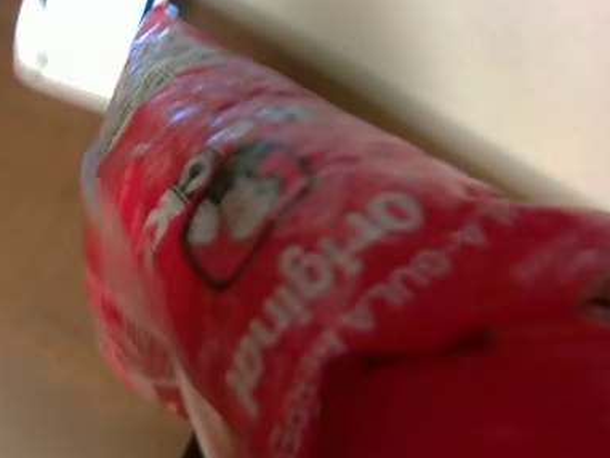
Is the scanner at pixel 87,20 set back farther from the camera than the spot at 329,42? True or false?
false

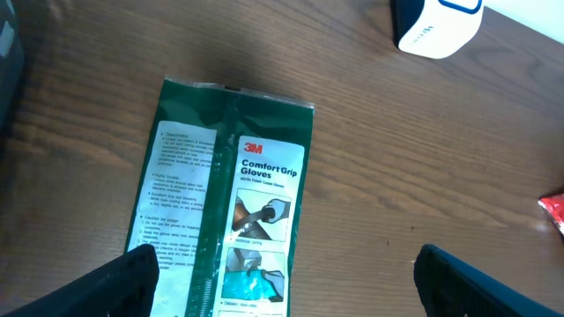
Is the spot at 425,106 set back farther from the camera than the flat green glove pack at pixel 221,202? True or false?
true

